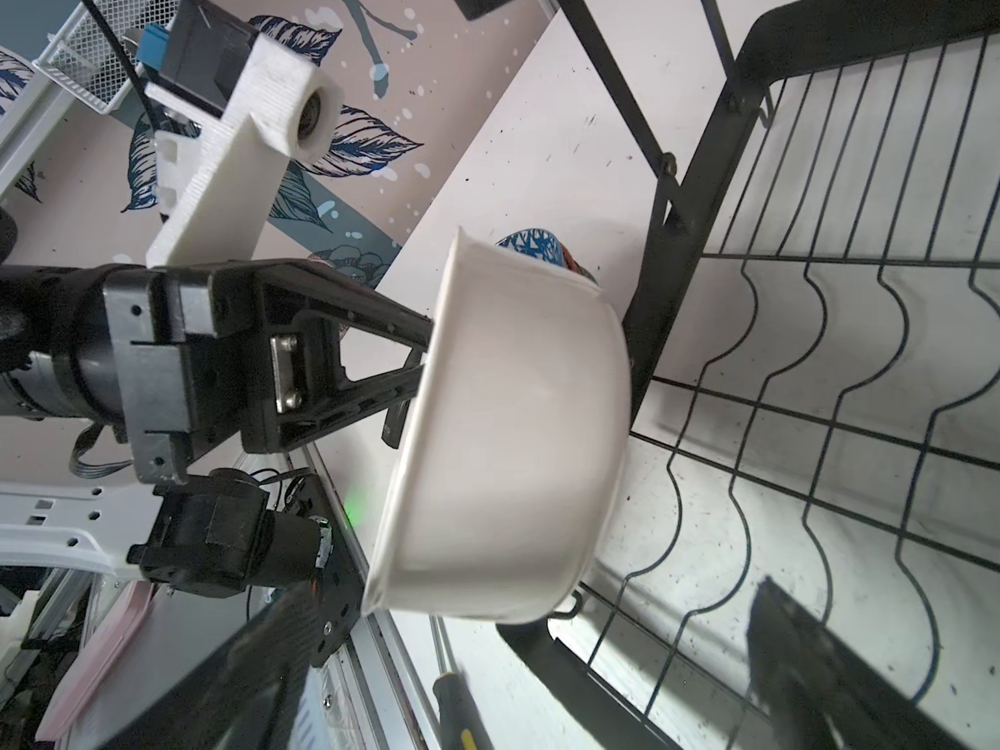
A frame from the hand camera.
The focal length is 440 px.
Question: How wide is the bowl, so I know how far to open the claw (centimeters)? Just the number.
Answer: 5.1

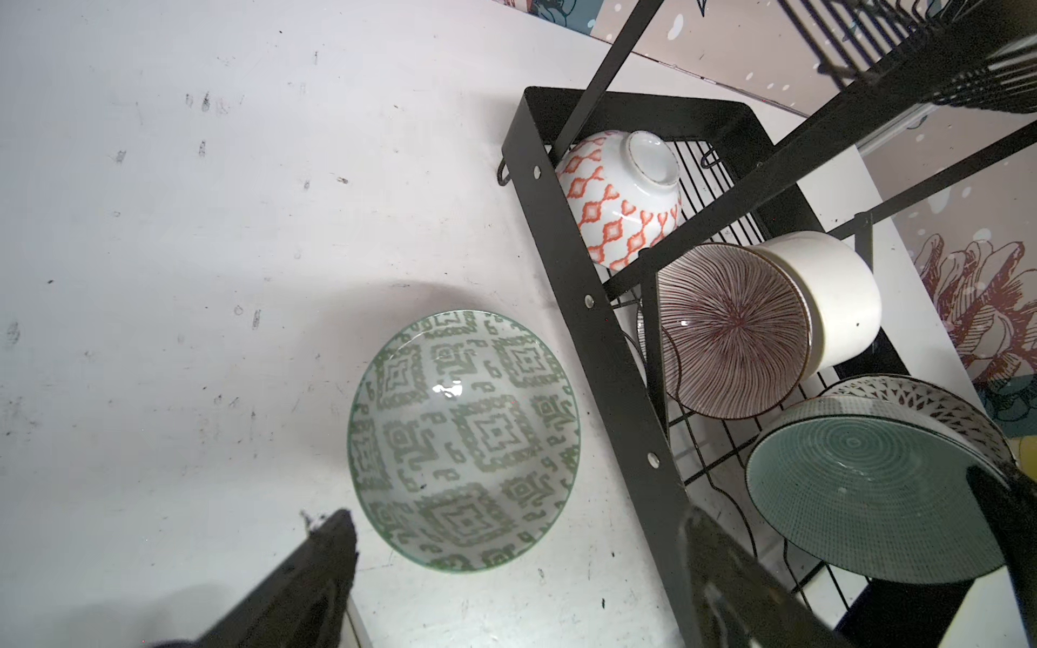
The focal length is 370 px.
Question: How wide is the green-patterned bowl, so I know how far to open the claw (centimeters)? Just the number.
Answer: 11.7

